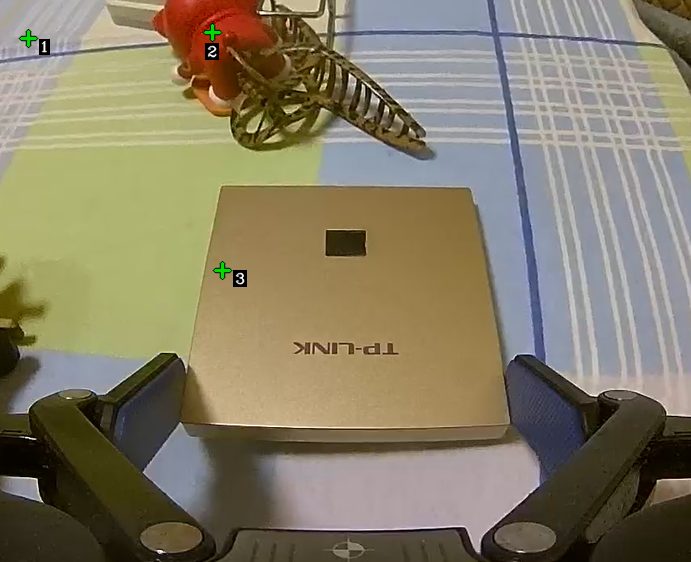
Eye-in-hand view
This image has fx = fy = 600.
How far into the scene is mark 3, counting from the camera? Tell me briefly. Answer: Estimated at 16.3 centimeters.
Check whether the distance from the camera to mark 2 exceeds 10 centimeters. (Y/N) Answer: Y.
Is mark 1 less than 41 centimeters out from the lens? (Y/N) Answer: Y.
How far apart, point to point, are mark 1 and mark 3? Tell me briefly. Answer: Estimated: 25.3 centimeters.
